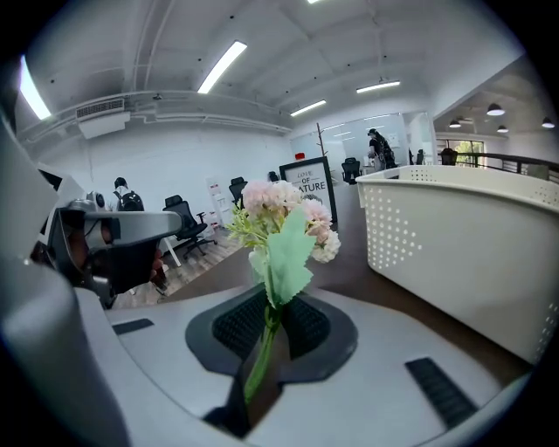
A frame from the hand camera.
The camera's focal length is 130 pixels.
Could you estimate how far point (282, 149) is from the camera in m? Format: JSON
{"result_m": 5.20}
farther from camera: point (377, 222) than point (352, 142)? Format: JSON
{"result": false}
From the camera's viewpoint, is point (353, 292) closer in than point (231, 161)? Format: JSON
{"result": true}
What's the distance to point (264, 101) from the camera position in m? Format: JSON
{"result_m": 3.62}
